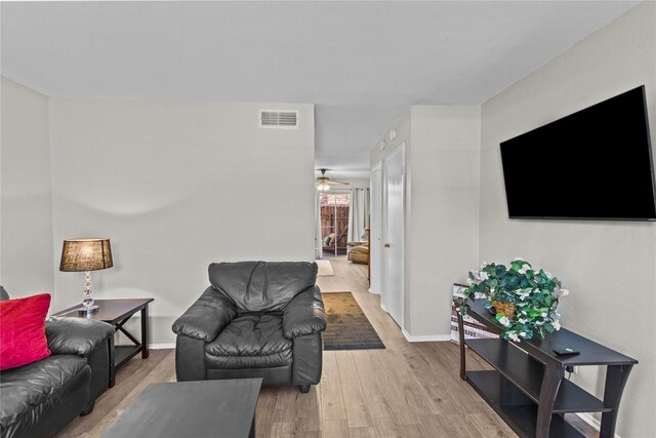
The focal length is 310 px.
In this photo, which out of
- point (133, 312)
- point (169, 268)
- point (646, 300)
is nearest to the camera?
point (646, 300)

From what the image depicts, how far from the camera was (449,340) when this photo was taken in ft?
10.9

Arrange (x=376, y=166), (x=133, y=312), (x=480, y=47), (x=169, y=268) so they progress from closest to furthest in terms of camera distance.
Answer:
(x=480, y=47)
(x=133, y=312)
(x=169, y=268)
(x=376, y=166)

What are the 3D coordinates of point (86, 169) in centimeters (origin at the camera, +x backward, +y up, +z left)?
(-310, 49, 238)

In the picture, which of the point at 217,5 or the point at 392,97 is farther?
the point at 392,97

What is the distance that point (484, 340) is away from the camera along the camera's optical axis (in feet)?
8.29

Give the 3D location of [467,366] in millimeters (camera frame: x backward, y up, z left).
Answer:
(-2771, -1301, -1234)

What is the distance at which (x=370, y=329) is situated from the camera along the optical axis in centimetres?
366

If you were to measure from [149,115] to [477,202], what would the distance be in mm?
3497

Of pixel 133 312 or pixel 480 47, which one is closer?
pixel 480 47

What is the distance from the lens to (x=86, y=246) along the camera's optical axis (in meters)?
2.61

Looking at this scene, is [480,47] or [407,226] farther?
[407,226]

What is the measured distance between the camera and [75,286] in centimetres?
313

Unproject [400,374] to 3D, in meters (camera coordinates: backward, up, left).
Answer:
(-2.65, -1.31, -0.61)

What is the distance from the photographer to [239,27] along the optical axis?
1.91 m

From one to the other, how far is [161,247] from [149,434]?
2.17 metres

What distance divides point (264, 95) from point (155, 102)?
1126 mm

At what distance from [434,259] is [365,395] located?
5.17 ft

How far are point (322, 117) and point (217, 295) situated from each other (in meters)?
2.29

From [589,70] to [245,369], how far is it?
3.05 meters

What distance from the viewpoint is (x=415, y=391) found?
7.89ft

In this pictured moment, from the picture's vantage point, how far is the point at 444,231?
3.35m

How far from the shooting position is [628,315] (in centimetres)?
176
